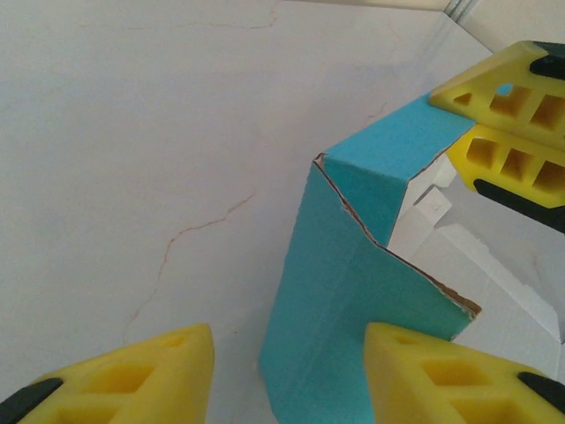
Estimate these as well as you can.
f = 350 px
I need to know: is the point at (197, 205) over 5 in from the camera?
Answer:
yes
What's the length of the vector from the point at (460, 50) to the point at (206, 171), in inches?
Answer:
The distance is about 22.2 in.
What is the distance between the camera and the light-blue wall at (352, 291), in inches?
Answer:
Somewhere near 3.7 in.
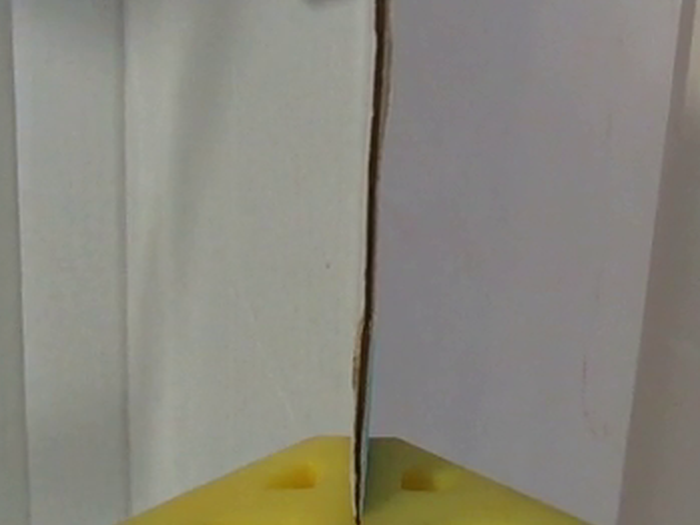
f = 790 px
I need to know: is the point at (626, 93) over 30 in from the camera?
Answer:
no
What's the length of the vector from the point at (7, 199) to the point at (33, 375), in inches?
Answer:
The distance is about 2.0 in.
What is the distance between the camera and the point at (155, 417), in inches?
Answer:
Somewhere near 9.1 in.
